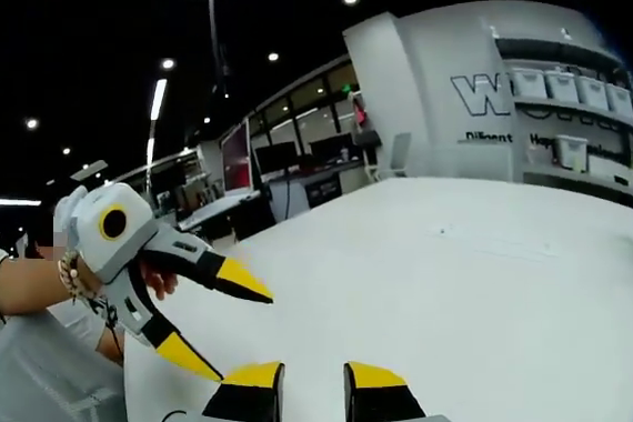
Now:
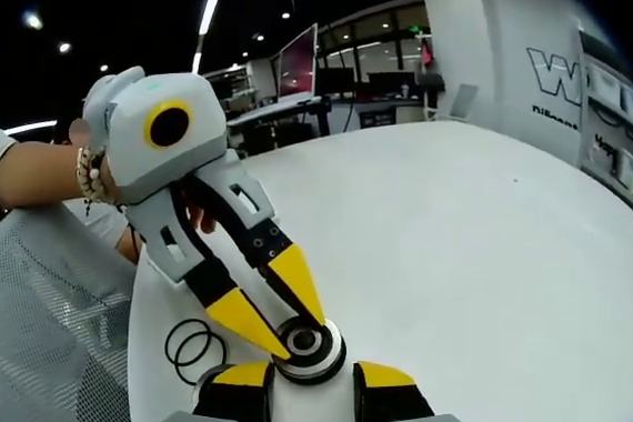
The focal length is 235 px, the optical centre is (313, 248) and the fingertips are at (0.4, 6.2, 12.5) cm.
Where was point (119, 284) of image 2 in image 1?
[105, 380]
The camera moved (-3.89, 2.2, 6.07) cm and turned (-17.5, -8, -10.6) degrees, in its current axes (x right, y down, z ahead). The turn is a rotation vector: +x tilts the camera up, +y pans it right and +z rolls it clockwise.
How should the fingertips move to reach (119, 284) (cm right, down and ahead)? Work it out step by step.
Same point in image 1: (105, 380)
Lens distortion: too large to triangulate
Depth by eye ~ 21.0 cm
Right of the camera ~ -23.6 cm
Down from the camera ~ 4.4 cm
Offset = (right, down, depth) - fingertips = (-23.6, 4.4, 21.0) - (0.4, 6.2, 12.5) = (-24.0, -1.8, 8.5) cm
Between the fingers? no
